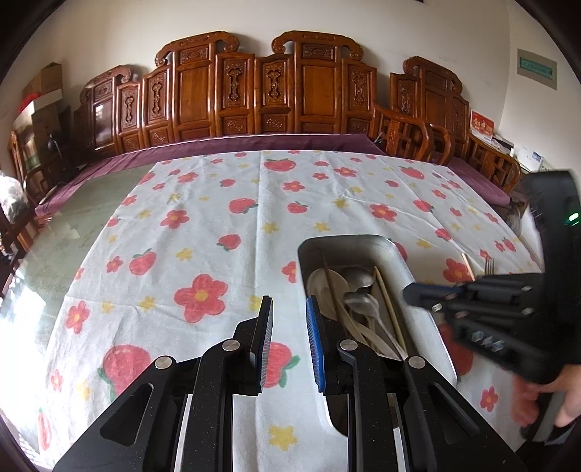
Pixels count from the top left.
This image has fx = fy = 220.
Q1. How far off is pixel (411, 284) from whoever took this picture (millimetres)?
A1. 170 millimeters.

Q2. Depth of pixel (395, 288) from the viewer (millimetres)?
A2. 252 millimeters.

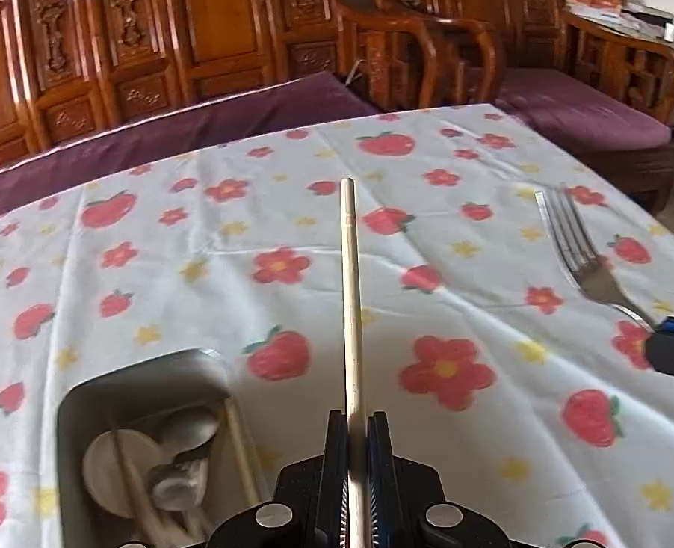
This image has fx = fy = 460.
Q3. How far off is pixel (426, 508) from whoever took this picture (millimetres)?
A3. 77 millimeters.

Q4. Depth of pixel (669, 31) from the viewer (millimetres)?
A4. 1241 millimeters.

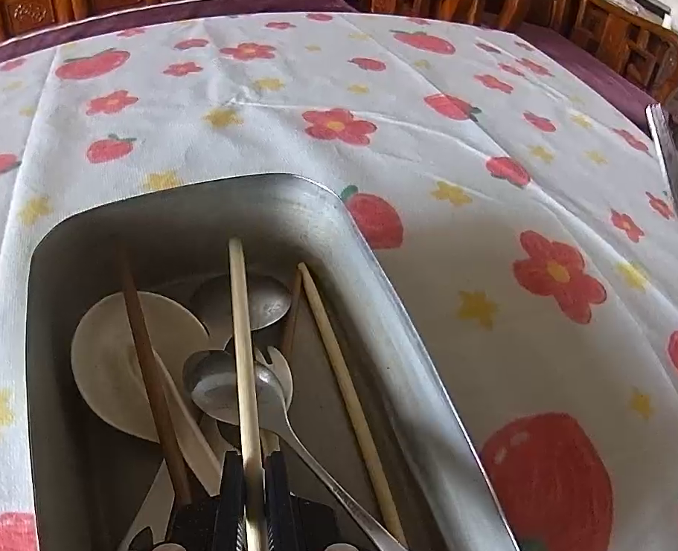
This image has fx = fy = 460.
Q5. How far off is pixel (515, 211) from whoever took this picture (millimetres)?
A5. 293 millimeters.

Q6. Depth of pixel (61, 230) from the viewer (millimetres)?
A6. 153 millimeters.

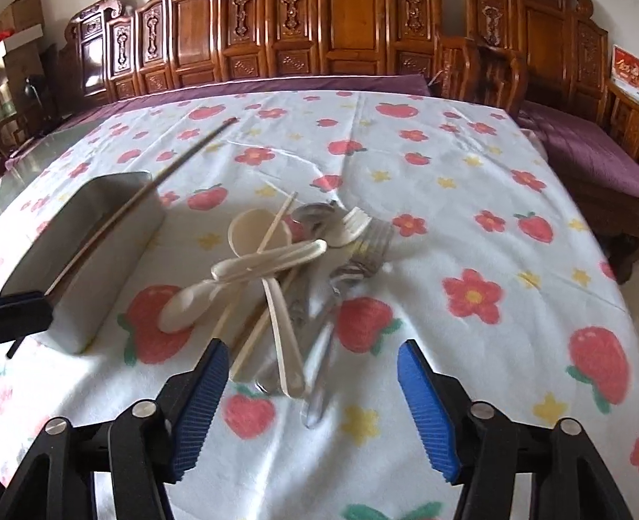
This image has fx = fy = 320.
Q7. How far off is pixel (104, 71) from whoever took this picture (millimetres)?
A7. 1255 millimeters.

Q8. Depth of pixel (494, 68) from the viewer (millimetres)?
A8. 708 millimeters.

